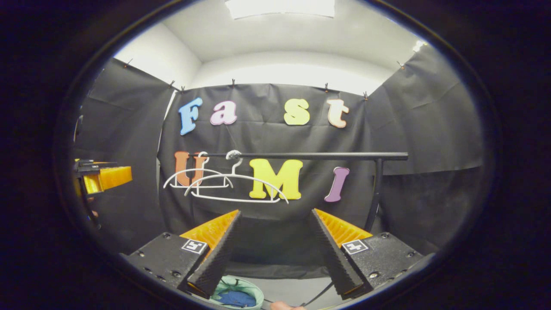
How far are the spot at (x=353, y=238) and the black rail at (x=310, y=155) from each other?
Answer: 25.2 cm
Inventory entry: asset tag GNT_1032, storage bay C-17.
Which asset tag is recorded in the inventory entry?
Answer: Asset tag GNT_1032
Is it the case that the spot at (x=253, y=108) is closer to the camera than the black rail at (x=310, y=155)? Write 1 for yes and 0 for no.
Answer: 0
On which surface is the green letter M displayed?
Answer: The letter M is yellow rather than green, and it is displayed on the black fabric backdrop.
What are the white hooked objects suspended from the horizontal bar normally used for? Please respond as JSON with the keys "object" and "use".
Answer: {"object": "clothes hangers", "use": "hanging garments"}
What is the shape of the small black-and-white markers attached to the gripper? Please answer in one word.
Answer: Square
